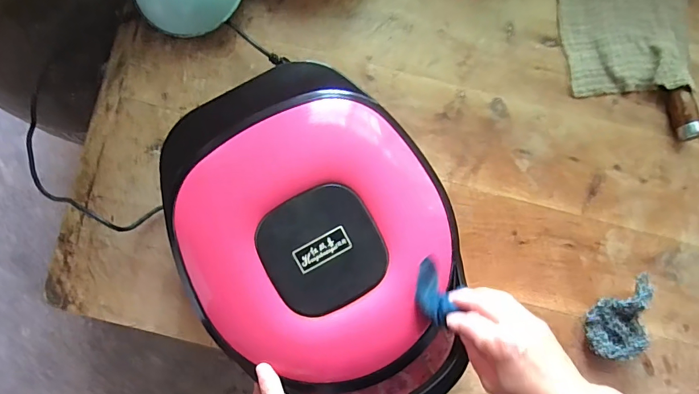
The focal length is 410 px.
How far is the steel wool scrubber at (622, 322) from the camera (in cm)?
57.4
